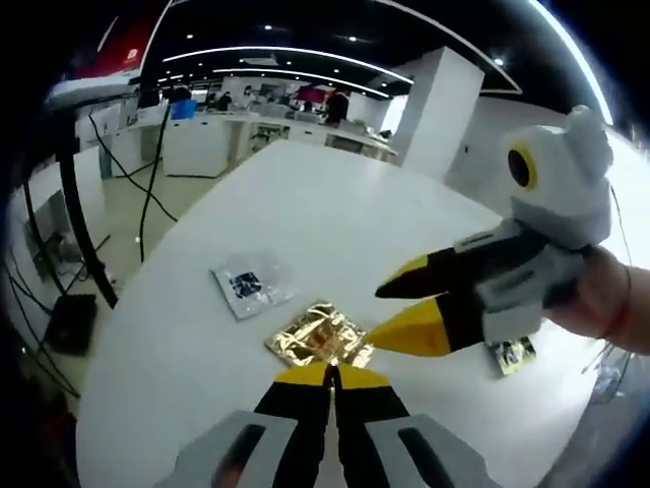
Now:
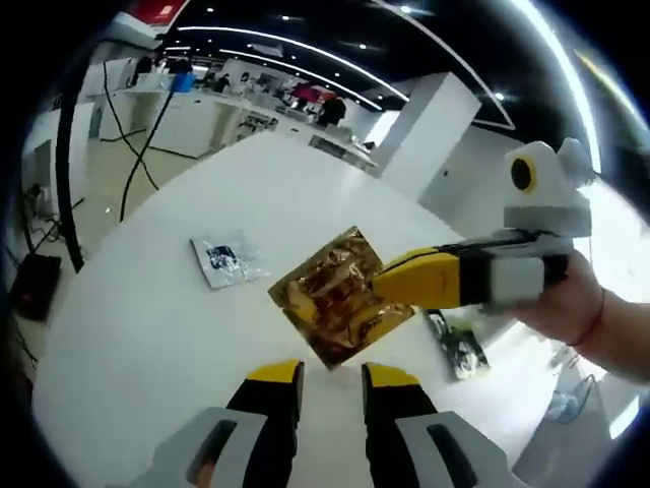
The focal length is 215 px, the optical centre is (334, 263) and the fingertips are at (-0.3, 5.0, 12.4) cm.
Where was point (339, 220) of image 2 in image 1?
[365, 217]
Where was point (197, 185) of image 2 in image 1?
[212, 211]
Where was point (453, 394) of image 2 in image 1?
[497, 390]
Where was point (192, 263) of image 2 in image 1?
[216, 294]
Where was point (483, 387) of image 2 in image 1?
[526, 378]
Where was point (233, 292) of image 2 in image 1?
[260, 319]
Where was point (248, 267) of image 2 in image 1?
[274, 290]
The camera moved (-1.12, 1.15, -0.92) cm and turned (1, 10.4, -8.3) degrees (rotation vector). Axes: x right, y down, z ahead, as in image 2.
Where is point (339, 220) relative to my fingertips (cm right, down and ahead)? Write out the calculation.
In image 1: (365, 217)
Lens distortion: small
With the camera's turn undone = (365, 217) rotated by (-1, -10.4, 8.3) degrees = (332, 224)
Shift in x = 332 - 339 = -7 px, too small to triangulate
Depth ≈ 35.2 cm
Right of the camera ≈ 0.9 cm
Down from the camera ≈ -7.2 cm
Offset = (right, down, depth) - fingertips = (0.9, -7.2, 35.2) - (-0.3, 5.0, 12.4) = (1.2, -12.2, 22.8) cm
Would the fingertips close on that exact spot? no
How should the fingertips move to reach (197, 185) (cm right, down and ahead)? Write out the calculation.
In image 1: (212, 211)
Lens distortion: too large to triangulate
Depth ≈ 22.9 cm
Right of the camera ≈ -18.1 cm
Down from the camera ≈ -10.4 cm
Offset = (right, down, depth) - fingertips = (-18.1, -10.4, 22.9) - (-0.3, 5.0, 12.4) = (-17.8, -15.4, 10.5) cm
Would the fingertips close on that exact spot? no
